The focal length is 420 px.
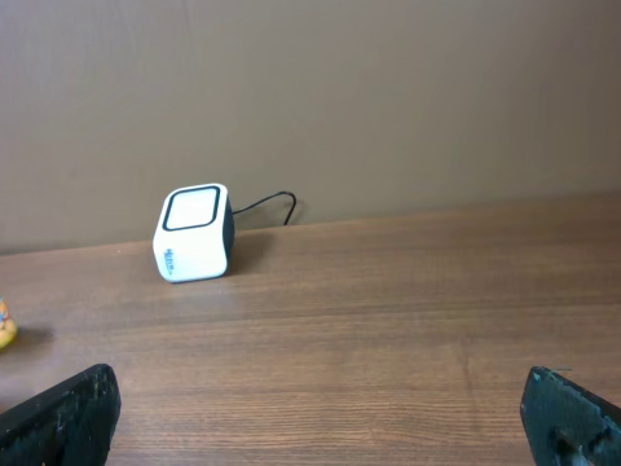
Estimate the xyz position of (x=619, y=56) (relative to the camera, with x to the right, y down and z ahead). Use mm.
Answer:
(386, -221, 510)

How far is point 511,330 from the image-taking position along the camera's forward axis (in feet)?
1.196

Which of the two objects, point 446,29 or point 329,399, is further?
point 446,29

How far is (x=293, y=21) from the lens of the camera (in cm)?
53.7

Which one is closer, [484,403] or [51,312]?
[484,403]

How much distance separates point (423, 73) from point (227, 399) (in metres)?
0.455

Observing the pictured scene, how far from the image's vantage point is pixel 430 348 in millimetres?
361

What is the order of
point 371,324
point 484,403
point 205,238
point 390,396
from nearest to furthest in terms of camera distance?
1. point 484,403
2. point 390,396
3. point 371,324
4. point 205,238

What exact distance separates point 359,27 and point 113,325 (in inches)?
18.35

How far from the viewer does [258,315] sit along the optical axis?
0.449 meters

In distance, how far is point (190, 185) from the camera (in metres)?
0.655

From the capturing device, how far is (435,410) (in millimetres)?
303

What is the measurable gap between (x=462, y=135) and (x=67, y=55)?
1.841 feet

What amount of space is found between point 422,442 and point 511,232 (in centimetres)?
33.0

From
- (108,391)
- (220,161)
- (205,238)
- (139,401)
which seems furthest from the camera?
(220,161)

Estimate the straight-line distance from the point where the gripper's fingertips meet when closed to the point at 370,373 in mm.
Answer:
270

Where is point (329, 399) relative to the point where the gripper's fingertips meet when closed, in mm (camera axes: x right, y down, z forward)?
(13, 97, 236)

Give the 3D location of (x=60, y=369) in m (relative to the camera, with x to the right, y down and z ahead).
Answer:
(-0.248, 0.135, 0.419)

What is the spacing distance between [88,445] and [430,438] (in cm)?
25.6

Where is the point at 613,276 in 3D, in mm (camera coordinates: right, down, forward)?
(303, 43, 408)

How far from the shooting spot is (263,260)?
55.8 cm

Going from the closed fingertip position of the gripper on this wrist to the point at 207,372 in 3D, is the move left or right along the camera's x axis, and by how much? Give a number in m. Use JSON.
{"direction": "left", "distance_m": 0.095}

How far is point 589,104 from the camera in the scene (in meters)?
0.537

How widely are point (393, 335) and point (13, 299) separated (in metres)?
0.514

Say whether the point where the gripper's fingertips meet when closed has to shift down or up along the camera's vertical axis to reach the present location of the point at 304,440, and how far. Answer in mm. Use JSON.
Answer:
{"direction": "down", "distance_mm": 114}

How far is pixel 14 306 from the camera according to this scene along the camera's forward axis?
0.553m

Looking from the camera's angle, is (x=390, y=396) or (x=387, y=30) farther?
(x=387, y=30)
